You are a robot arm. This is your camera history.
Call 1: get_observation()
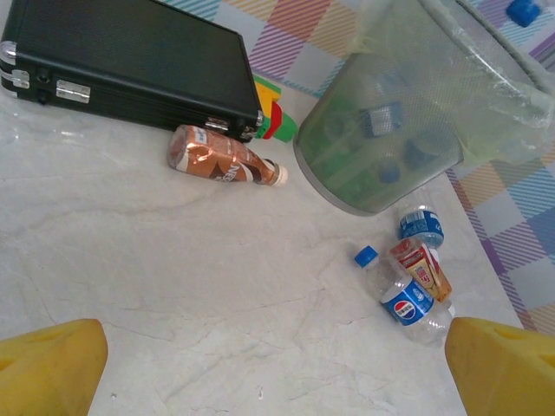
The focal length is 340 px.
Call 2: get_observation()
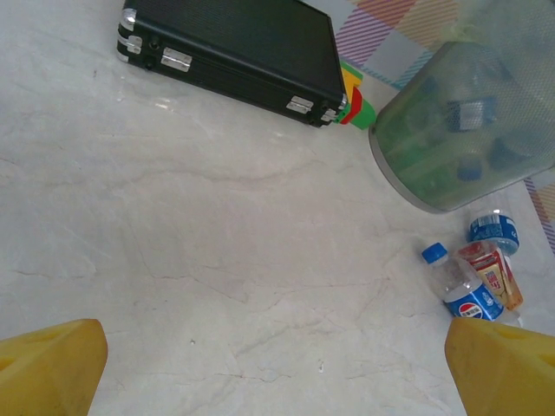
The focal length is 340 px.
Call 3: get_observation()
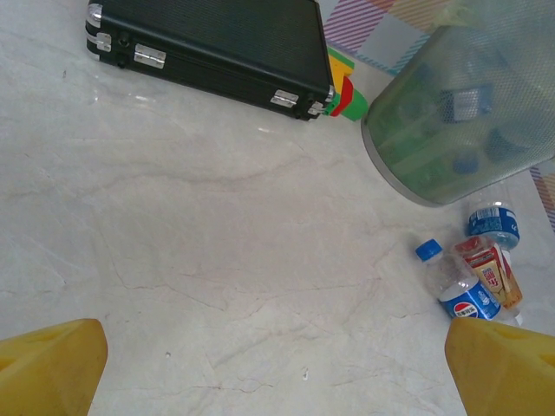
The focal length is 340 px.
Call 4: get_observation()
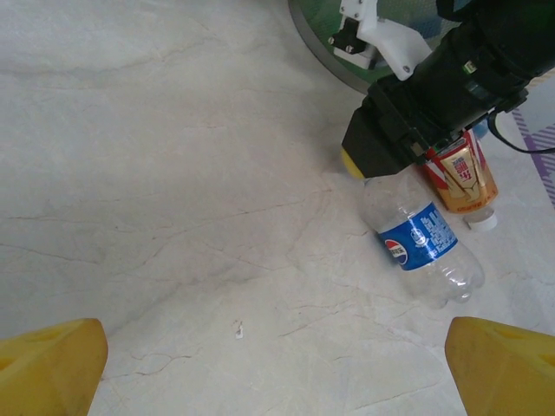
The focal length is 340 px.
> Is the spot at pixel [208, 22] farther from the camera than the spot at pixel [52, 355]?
yep
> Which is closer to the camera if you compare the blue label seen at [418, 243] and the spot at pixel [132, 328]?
spot at pixel [132, 328]
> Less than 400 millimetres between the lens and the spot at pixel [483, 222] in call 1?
nope
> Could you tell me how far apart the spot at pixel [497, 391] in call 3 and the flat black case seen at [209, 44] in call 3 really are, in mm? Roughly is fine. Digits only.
400
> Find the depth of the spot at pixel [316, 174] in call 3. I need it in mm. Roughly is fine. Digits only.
459
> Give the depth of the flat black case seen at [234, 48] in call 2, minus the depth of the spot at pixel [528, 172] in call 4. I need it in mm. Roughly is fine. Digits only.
-163
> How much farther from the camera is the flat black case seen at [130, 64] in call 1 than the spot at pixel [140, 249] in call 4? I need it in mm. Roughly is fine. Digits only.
167
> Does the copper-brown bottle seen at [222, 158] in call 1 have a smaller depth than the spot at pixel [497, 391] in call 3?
nope
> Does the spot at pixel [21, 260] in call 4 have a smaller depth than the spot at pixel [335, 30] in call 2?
yep
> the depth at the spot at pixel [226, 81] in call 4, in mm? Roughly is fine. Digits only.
317
